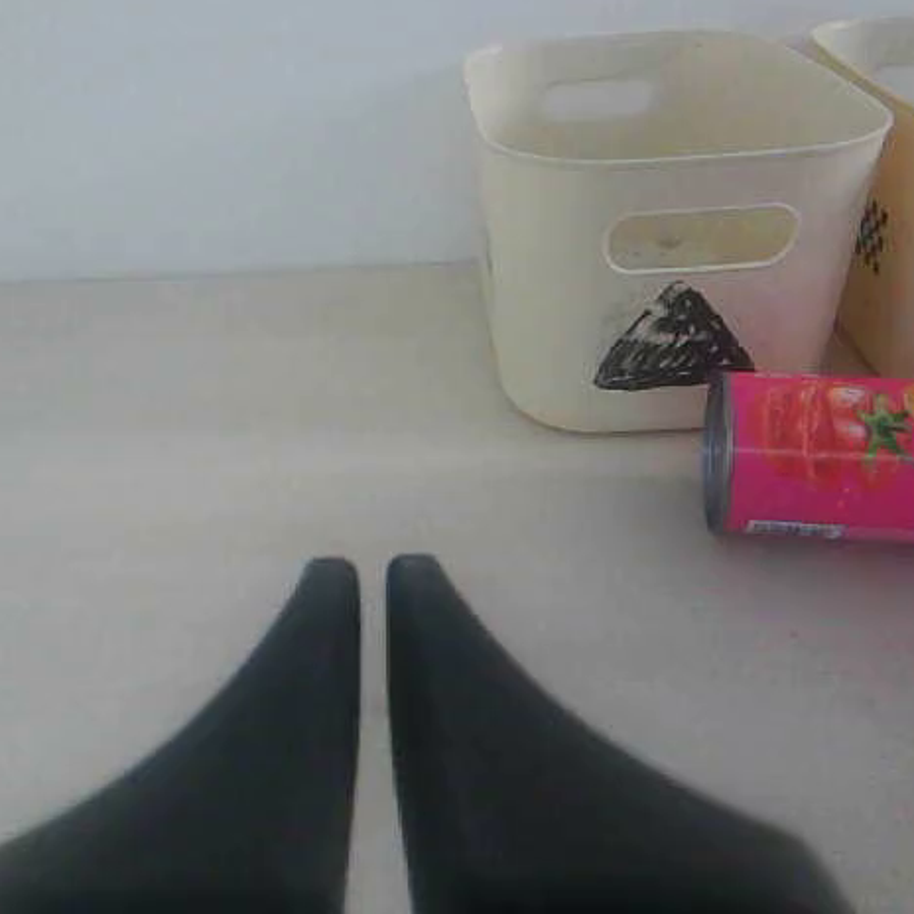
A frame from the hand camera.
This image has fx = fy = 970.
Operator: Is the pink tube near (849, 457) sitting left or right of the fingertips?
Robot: right
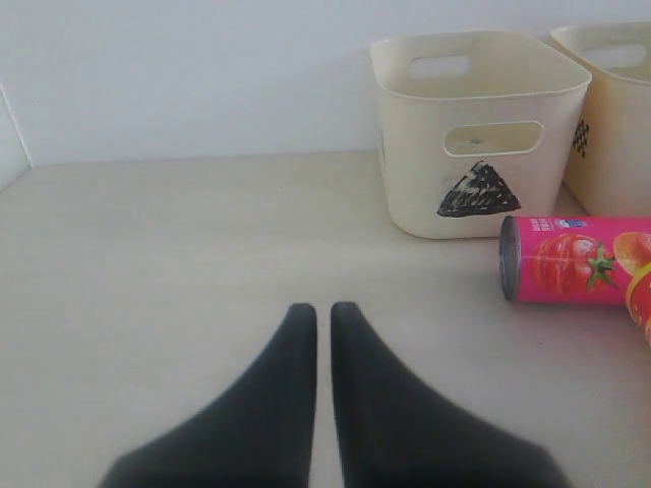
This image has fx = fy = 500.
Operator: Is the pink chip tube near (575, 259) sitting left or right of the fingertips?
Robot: right
